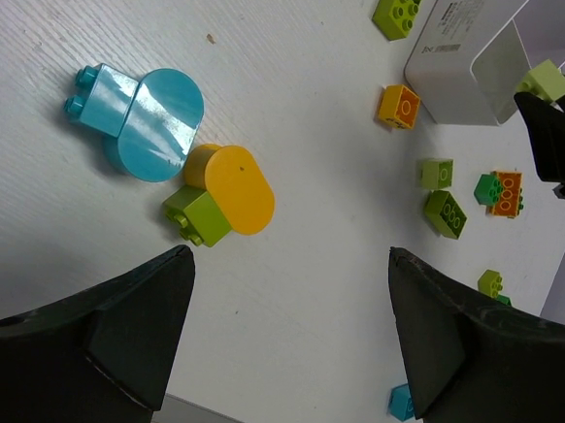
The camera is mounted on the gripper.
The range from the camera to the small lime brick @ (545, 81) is 30cm.
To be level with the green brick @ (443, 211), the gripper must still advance 19cm.
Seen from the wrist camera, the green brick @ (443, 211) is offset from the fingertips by 16cm right.
